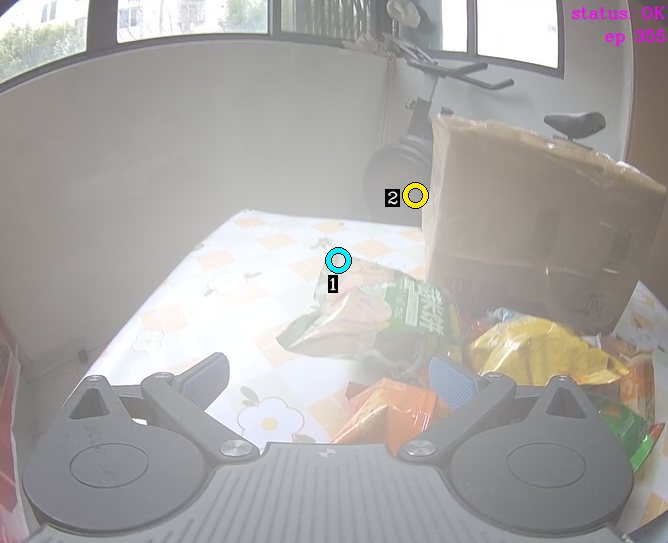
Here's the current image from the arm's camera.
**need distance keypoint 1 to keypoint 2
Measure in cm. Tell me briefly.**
Estimated: 110 centimeters.

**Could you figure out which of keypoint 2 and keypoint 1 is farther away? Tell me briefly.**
It would be keypoint 2.

